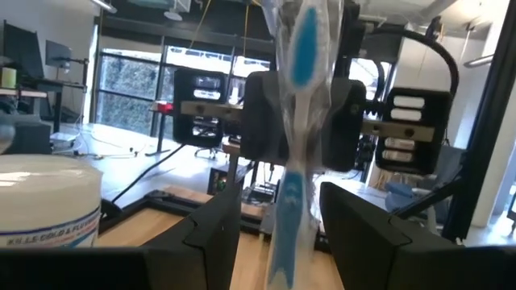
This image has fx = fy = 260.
Query: Which vertical way does the arm shift, in its camera's picture, to aim straight at the toothbrush?
Result: down
Query: Please tell me the depth of the toothbrush as seen from the camera. Measure in m. A rough figure will do.
Result: 0.11
